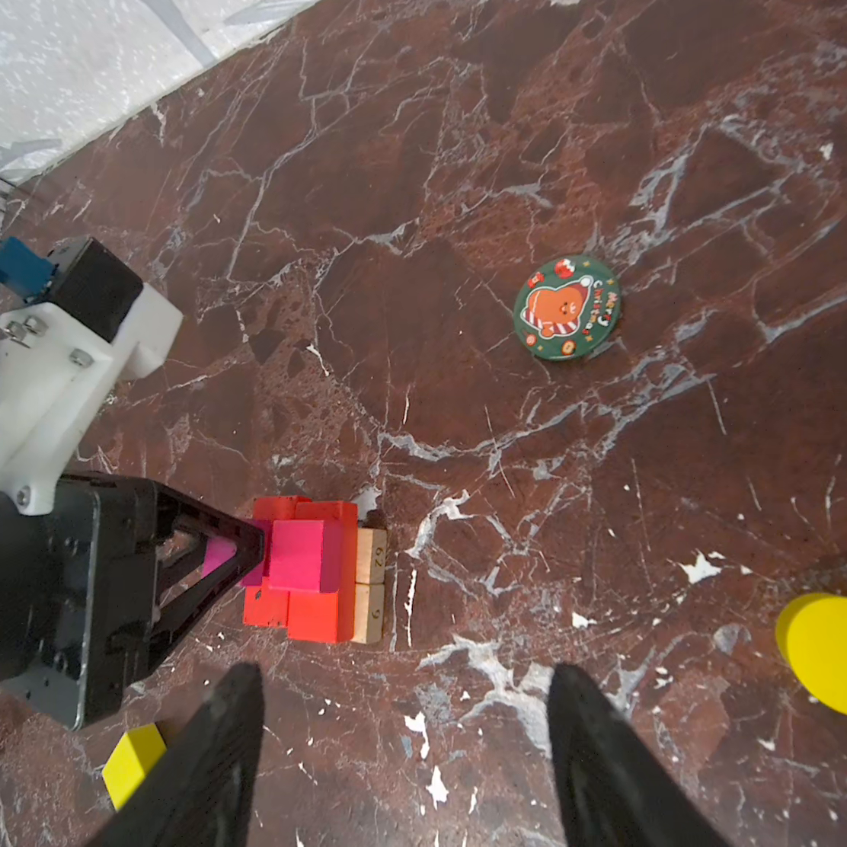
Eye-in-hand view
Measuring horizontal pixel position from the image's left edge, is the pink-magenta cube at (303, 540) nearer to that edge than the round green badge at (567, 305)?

yes

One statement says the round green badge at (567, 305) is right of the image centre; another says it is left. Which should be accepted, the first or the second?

the first

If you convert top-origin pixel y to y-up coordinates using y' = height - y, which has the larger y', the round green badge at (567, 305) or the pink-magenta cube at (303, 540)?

the round green badge

